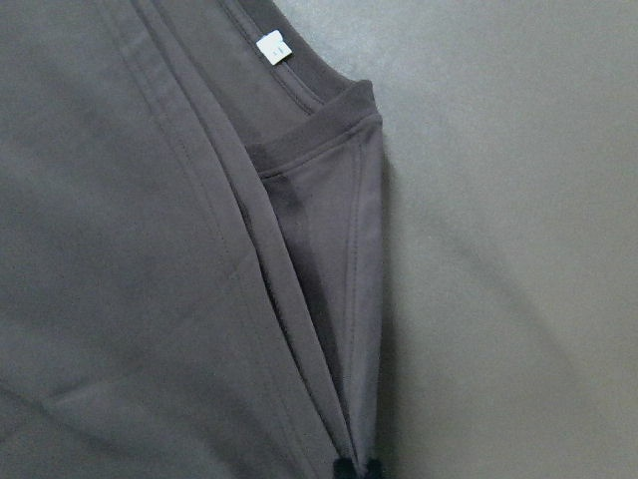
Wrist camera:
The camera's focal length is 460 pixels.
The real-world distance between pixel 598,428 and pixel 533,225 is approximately 0.088 m.
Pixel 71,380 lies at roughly 0.232 m from the camera.
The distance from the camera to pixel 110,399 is 0.224 m.
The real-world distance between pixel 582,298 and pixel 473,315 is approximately 0.046 m.
